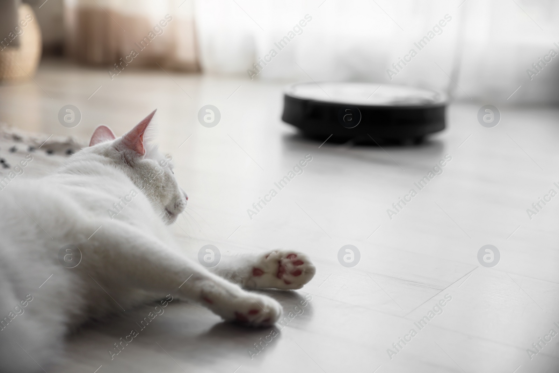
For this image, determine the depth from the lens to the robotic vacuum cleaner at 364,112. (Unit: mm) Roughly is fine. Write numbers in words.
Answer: One thousand six hundred twenty-seven millimetres
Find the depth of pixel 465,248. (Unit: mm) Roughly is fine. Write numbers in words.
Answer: One thousand eighty-four millimetres
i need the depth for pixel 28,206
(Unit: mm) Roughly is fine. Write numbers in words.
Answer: Eight hundred five millimetres
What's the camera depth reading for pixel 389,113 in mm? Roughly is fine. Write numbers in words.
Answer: One thousand six hundred twenty-one millimetres
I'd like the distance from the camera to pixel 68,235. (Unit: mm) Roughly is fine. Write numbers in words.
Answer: Eight hundred four millimetres
